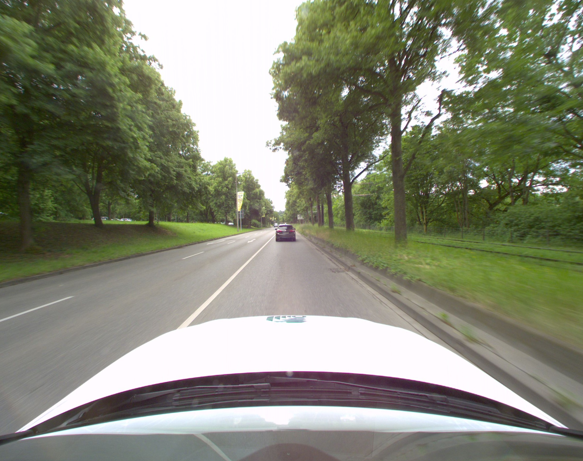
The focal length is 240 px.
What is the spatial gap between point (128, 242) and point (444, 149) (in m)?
20.0

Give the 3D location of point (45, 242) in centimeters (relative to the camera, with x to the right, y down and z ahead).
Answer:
(-1327, 66, 1271)

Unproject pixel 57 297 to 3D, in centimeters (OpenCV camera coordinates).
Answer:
(-529, 150, 536)

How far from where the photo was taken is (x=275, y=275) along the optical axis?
23.5 ft

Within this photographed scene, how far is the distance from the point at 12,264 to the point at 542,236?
30553mm

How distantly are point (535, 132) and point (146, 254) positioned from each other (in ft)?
53.6

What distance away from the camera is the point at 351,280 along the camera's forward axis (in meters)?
6.54

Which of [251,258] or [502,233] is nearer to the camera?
[251,258]

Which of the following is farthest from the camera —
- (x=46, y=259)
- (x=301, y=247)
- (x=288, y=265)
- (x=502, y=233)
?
(x=502, y=233)

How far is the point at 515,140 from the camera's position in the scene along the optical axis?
5403mm

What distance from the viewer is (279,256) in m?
11.4

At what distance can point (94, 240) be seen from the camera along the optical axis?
15942mm

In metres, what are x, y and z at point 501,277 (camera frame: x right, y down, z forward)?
(2.66, 0.59, 3.23)

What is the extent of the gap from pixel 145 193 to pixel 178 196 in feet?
15.9

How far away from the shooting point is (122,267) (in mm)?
9678

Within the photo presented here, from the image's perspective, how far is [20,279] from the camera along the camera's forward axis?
718 cm

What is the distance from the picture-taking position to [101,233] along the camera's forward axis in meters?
17.7

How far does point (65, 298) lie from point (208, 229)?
33977mm

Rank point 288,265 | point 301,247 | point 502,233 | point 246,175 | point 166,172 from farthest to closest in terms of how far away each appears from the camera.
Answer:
point 246,175, point 502,233, point 166,172, point 301,247, point 288,265

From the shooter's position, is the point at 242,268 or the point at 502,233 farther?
the point at 502,233

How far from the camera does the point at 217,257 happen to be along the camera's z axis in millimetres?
11567

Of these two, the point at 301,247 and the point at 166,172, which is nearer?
the point at 301,247

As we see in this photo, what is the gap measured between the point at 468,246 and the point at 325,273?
12.6m
